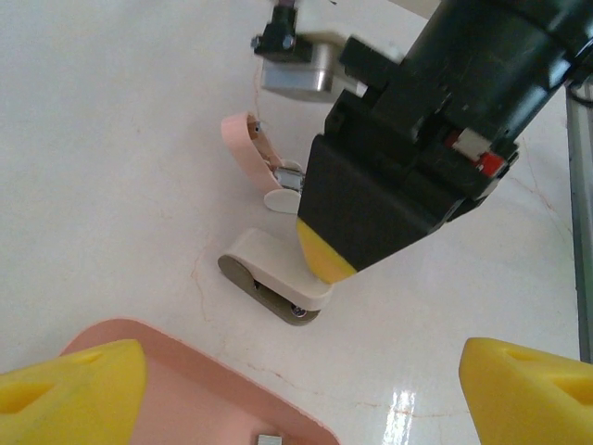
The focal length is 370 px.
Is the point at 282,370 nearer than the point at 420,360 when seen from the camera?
Yes

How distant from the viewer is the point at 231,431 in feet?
0.594

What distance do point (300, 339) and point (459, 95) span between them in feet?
0.504

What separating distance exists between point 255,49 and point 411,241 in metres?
0.118

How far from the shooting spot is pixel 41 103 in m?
0.252

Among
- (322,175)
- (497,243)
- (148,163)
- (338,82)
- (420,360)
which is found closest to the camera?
(322,175)

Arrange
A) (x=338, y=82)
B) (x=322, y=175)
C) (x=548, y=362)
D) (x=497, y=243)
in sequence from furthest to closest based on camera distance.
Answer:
(x=497, y=243) > (x=338, y=82) > (x=322, y=175) > (x=548, y=362)

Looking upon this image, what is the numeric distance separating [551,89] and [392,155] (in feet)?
0.195

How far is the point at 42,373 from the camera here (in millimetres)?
73

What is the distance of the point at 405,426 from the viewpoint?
0.669 feet

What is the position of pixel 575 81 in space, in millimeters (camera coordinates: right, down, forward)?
(102, -52, 132)

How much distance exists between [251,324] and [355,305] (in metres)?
0.068

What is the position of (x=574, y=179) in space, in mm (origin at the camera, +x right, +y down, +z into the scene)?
(271, -42, 352)

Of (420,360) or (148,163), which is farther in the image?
(148,163)

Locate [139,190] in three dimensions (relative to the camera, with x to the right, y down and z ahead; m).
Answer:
(-0.103, -0.020, 0.237)

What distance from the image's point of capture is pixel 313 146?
5.85 inches

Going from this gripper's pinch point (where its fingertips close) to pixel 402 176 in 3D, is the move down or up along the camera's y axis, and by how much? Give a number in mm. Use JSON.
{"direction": "up", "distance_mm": 52}

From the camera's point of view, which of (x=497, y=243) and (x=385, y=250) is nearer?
(x=385, y=250)

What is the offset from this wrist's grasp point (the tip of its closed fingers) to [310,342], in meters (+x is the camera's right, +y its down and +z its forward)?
(0.007, 0.036, 0.122)

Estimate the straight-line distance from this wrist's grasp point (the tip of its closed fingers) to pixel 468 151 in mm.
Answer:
81

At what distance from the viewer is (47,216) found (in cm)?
21.5

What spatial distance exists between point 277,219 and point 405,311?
10.5cm

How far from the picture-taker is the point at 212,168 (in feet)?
0.851

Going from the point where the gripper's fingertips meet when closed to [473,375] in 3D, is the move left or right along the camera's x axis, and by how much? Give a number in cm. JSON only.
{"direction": "right", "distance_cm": 4.1}

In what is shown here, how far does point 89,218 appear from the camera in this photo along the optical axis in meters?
0.220

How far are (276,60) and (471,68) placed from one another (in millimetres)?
92

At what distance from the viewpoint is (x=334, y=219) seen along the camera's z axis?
14.9 cm
